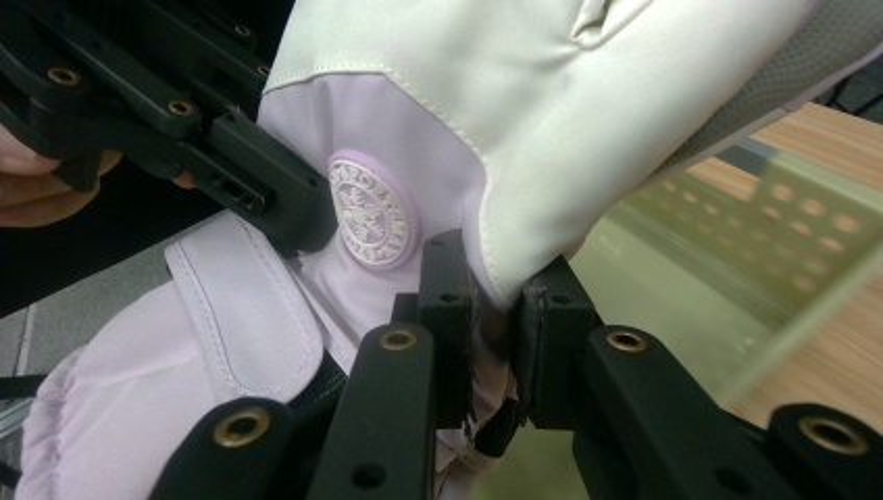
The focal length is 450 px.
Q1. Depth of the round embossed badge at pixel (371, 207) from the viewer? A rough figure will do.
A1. 10 centimeters

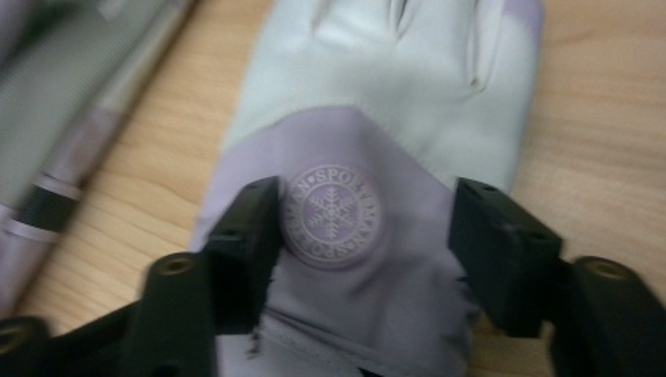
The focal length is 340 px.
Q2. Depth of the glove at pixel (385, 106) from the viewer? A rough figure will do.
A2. 10 centimeters

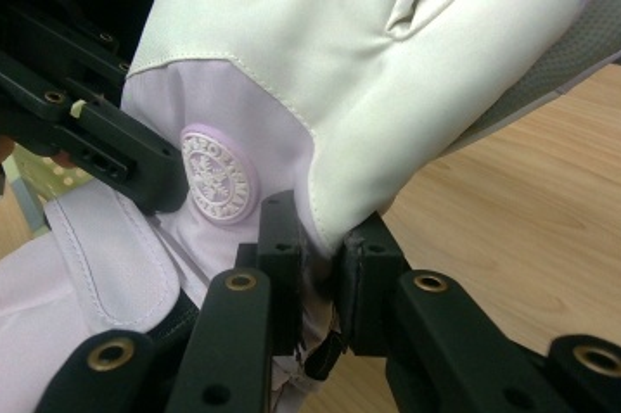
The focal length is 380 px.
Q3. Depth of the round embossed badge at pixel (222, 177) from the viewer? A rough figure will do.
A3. 10 centimeters

